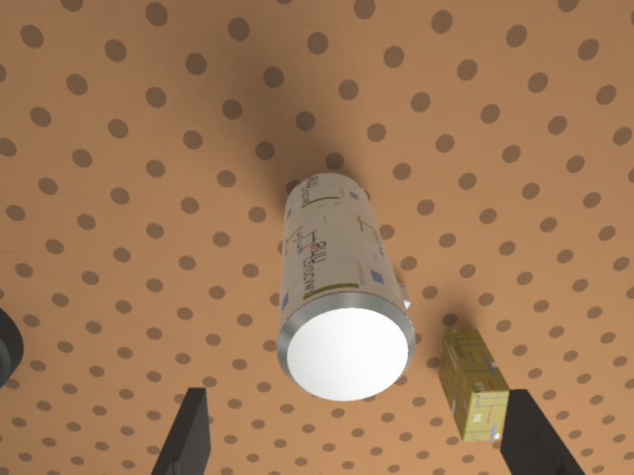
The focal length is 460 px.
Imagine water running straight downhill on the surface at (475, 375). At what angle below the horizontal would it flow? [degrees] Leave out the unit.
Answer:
90
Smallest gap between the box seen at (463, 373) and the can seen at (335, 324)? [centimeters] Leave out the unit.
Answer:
10.5
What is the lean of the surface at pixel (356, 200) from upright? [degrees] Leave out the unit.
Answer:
0
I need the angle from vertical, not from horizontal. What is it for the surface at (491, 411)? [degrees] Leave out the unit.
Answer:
90
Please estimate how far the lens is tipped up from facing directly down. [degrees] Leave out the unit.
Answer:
28
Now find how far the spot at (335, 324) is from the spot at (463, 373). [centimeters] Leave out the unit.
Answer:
17.3
